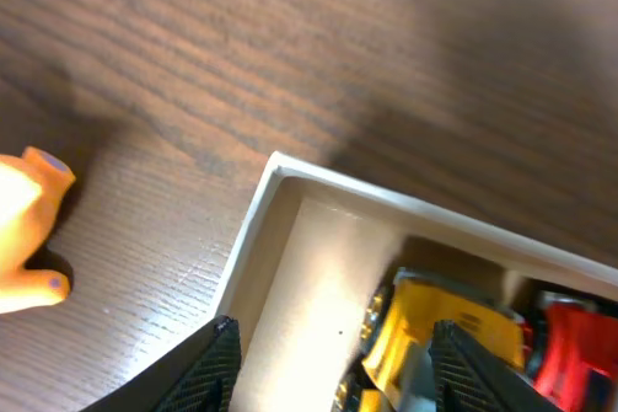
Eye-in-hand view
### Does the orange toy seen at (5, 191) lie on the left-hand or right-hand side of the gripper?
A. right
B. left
B

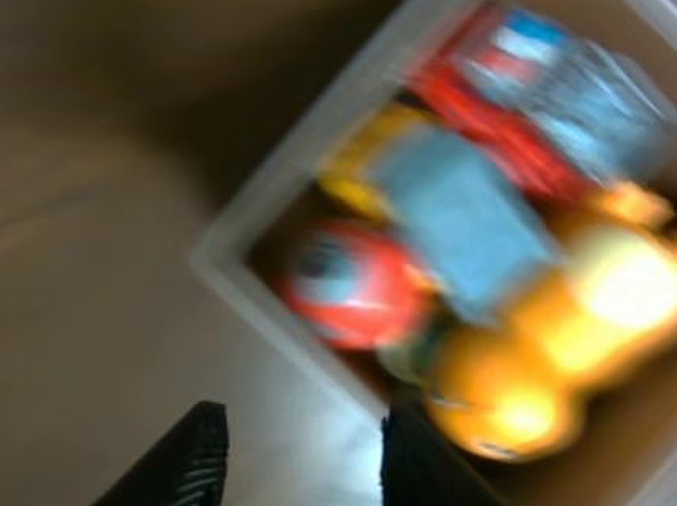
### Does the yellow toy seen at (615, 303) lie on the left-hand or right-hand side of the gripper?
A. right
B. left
A

